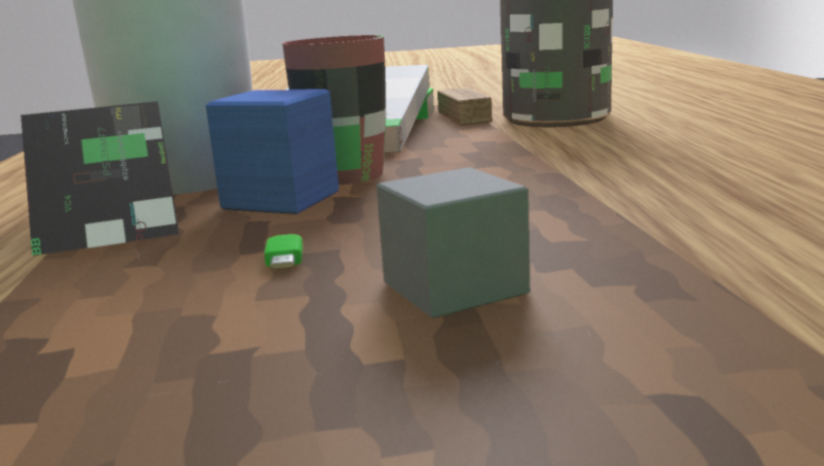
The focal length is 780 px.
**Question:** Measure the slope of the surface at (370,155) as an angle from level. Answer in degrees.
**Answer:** 83 deg.

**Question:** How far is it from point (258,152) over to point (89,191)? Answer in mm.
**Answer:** 73 millimetres.

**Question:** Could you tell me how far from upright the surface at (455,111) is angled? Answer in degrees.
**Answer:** 0 deg.

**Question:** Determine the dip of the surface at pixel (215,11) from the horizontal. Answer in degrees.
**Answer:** 90 deg.

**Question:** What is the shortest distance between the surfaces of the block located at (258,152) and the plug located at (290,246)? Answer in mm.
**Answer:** 45 millimetres.

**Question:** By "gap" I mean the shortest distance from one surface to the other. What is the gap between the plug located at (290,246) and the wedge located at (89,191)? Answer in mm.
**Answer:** 53 millimetres.

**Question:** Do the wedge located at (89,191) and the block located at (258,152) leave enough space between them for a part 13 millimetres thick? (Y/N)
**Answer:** Y.

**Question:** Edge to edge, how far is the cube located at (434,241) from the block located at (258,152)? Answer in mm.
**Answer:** 99 millimetres.

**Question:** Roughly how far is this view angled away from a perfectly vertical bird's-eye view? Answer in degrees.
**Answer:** 72 deg.

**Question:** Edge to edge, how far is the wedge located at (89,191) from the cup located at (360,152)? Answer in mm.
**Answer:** 66 millimetres.

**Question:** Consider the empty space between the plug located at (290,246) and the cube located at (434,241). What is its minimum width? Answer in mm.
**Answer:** 37 millimetres.

